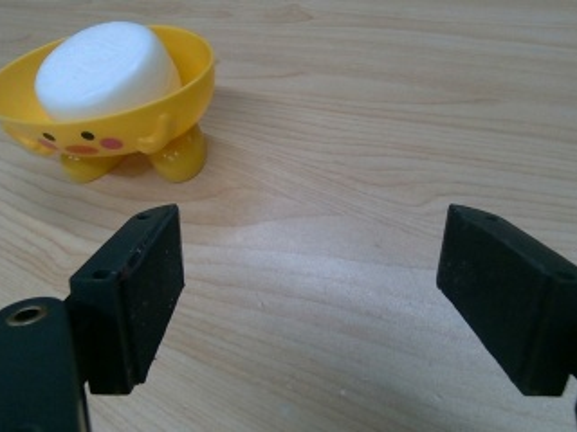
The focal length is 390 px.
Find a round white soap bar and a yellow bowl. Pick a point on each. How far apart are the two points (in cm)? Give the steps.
Round white soap bar: pixel (109, 71), depth ≈ 17.4 cm
Yellow bowl: pixel (154, 130), depth ≈ 17.8 cm
Offset in the image plane ≈ 3.2 cm
Depth offset = 17.8 - 17.4 = 0.4 cm
Straight-line distance = √(offset in the image plane² + depth offset²) = √(3.2² + 0.4²) = 3.2 cm
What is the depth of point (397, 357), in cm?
14.6
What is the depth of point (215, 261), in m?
0.183
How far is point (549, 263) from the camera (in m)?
0.071
